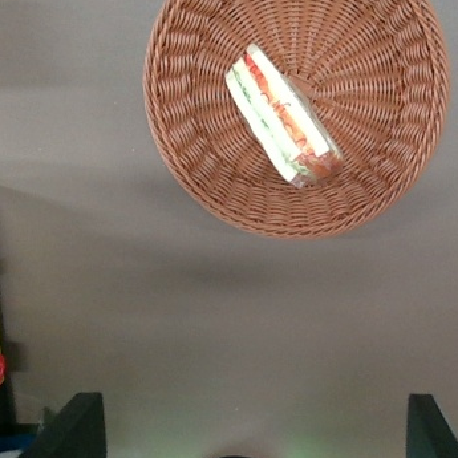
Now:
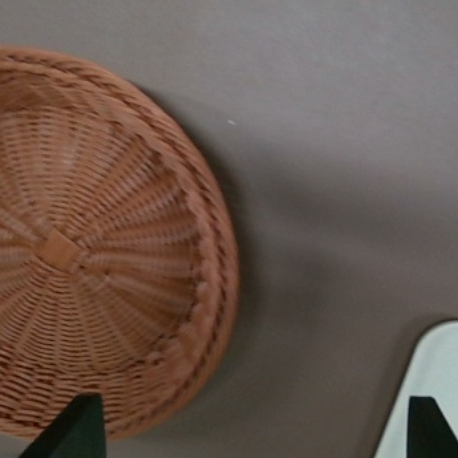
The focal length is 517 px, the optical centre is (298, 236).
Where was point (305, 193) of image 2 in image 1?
out of view
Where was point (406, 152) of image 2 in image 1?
out of view
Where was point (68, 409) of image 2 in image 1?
on the gripper
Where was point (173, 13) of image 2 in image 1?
out of view
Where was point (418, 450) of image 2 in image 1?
on the gripper
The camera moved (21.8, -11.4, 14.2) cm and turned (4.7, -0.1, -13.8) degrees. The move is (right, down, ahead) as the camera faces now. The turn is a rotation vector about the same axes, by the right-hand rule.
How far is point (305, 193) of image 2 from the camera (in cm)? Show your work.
Match in image 1: out of view, so can't triangulate
Depth ≈ 38.9 cm
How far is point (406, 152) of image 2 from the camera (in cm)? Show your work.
Match in image 1: out of view, so can't triangulate
Depth ≈ 37.6 cm
